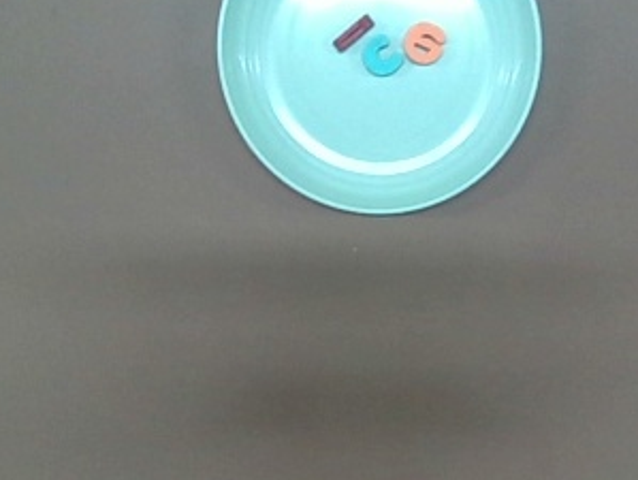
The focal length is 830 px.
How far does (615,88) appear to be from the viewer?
0.523 meters

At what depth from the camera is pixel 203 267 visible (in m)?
0.564

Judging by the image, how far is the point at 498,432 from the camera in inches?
22.50

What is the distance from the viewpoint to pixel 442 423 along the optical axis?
22.57 inches

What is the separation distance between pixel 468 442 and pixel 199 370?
0.642ft

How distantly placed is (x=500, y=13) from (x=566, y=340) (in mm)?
221

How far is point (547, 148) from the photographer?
0.533 metres

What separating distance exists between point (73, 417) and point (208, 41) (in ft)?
0.907

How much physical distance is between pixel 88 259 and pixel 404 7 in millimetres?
265

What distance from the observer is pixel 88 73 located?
21.47 inches

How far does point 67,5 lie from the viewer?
53.8 centimetres

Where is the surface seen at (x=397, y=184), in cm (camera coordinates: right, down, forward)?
(5.1, -3.5, 53.1)

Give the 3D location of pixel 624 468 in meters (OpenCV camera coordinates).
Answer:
(0.219, 0.164, 0.571)

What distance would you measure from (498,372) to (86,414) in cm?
29.1

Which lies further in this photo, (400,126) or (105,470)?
(105,470)

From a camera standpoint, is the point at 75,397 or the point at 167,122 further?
the point at 75,397

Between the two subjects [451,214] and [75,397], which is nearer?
[451,214]

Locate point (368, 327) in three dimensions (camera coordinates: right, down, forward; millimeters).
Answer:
(34, 60, 564)

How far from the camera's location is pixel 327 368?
571mm

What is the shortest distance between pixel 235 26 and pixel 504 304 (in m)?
0.250

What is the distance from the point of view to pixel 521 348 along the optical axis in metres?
0.559
